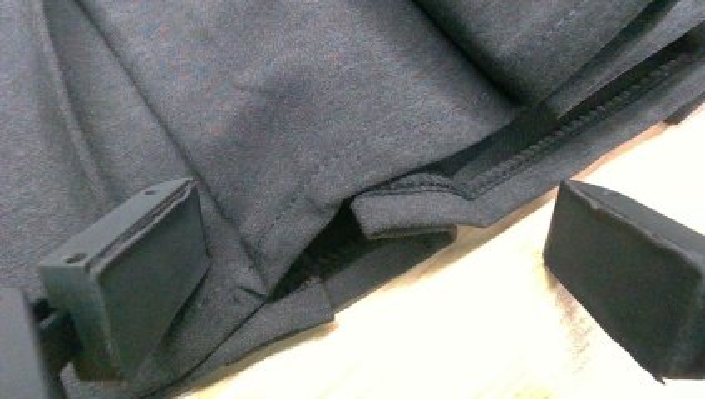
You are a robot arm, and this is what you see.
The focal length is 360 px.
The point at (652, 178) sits 10.3 cm from the camera.
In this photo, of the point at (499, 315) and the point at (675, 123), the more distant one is the point at (675, 123).
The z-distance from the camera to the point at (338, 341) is 8.4 cm.
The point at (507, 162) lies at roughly 9.6 cm from the camera.
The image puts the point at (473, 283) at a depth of 9.5 cm.
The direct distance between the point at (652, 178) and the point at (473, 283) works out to 6.2 cm.
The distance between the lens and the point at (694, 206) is 10.3 cm.
